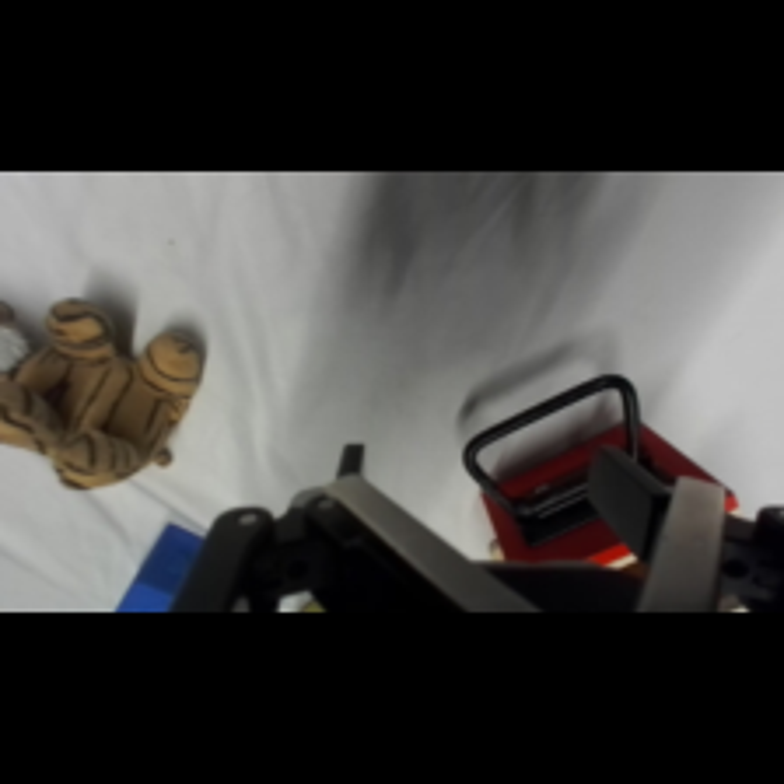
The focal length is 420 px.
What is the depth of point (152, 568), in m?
0.281
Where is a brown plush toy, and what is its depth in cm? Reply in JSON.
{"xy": [96, 393], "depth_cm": 22.9}
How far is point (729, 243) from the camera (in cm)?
25.2
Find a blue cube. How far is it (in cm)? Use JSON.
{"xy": [166, 568], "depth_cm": 28.3}
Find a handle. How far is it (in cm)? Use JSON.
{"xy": [558, 425], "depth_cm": 29.6}
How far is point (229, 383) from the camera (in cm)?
26.7
